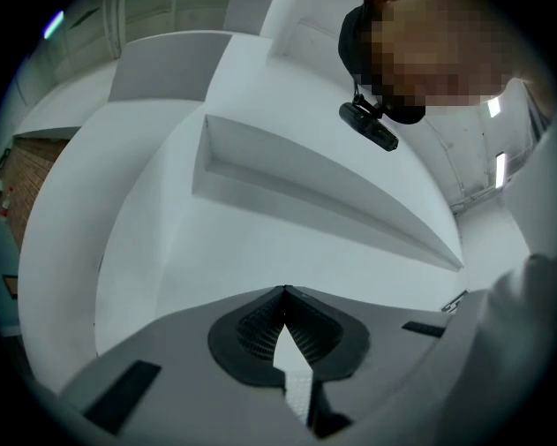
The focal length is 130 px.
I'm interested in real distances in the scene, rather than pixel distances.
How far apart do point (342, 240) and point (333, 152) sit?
304 mm

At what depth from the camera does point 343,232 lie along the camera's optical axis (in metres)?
0.474

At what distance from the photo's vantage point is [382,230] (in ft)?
1.863

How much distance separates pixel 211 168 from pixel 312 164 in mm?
311

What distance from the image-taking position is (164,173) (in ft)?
0.724

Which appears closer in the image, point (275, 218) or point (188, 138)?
point (188, 138)

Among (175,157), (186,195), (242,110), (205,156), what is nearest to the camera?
(175,157)

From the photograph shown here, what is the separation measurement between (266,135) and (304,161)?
0.410 ft

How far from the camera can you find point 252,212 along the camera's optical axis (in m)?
0.386

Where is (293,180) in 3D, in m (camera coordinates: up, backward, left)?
(0.146, -0.446, -0.051)

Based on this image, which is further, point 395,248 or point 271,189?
point 395,248

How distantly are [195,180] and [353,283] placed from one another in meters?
0.631

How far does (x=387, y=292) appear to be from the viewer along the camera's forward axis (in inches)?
18.34

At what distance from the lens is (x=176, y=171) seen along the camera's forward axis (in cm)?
26.0

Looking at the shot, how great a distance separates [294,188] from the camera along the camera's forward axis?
1.505 ft

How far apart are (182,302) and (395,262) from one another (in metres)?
0.878

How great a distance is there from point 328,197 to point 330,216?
0.079 m

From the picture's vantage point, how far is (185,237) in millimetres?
307

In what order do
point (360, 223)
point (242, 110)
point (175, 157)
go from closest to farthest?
point (175, 157) → point (242, 110) → point (360, 223)

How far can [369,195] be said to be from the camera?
42.7cm

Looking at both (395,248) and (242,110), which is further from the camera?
(395,248)

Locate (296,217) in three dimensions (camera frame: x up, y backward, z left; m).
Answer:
(0.017, -0.427, -0.057)

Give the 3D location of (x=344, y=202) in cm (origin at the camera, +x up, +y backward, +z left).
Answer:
(8.3, -50.6, -26.9)
